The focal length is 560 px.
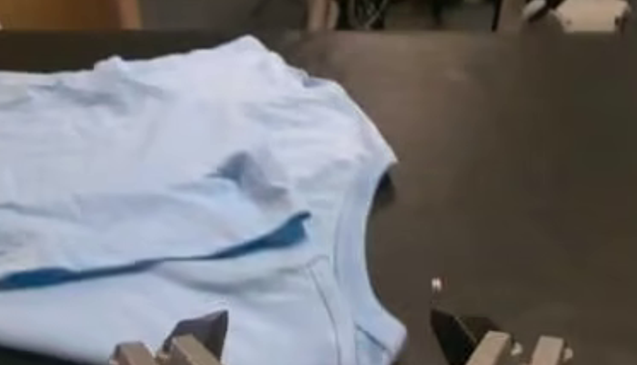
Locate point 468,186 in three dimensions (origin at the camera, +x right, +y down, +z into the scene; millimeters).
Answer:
(96, 3, 363)

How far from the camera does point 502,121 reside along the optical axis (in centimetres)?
43.6

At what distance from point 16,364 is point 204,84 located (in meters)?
0.29

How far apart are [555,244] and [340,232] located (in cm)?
12.0

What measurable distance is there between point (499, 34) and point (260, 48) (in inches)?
9.84

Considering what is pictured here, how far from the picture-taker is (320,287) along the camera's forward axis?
281 mm

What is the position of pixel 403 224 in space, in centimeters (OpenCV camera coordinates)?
(5.0, 2.5, 33.1)

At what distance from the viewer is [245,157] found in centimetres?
37.4

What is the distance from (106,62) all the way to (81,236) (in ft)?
0.79

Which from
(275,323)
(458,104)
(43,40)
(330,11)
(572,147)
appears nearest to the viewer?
(275,323)

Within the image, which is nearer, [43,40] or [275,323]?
[275,323]

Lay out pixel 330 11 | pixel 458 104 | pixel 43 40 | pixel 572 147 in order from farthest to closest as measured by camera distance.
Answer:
1. pixel 330 11
2. pixel 43 40
3. pixel 458 104
4. pixel 572 147

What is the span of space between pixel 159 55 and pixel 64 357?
37.2cm

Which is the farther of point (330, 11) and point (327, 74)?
point (330, 11)

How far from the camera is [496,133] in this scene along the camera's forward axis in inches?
16.56

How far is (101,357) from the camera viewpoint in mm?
245

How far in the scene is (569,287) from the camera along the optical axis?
0.29 meters

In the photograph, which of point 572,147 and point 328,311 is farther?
point 572,147

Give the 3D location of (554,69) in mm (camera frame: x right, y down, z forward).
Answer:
(216, -104, 520)

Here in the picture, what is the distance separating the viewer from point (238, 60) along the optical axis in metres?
0.53

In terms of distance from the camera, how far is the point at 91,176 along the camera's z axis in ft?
1.21

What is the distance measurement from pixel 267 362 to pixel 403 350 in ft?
0.20

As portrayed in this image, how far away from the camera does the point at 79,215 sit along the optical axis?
1.093 ft
